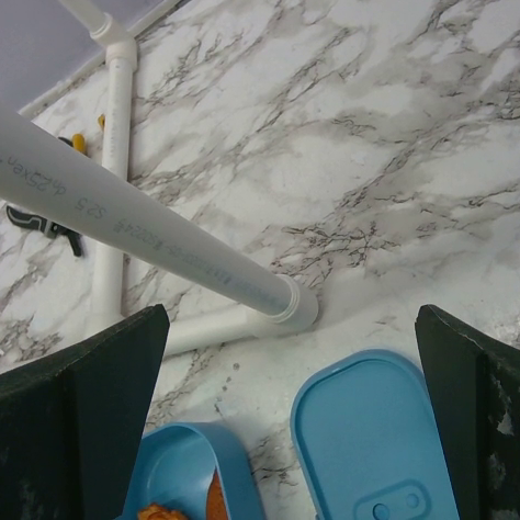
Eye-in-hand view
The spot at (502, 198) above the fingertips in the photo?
Yes.

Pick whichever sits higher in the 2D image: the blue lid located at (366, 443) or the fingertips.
The fingertips.

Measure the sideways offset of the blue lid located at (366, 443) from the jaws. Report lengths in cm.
Right 5 cm.

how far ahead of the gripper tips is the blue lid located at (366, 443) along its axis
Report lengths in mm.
6 mm.

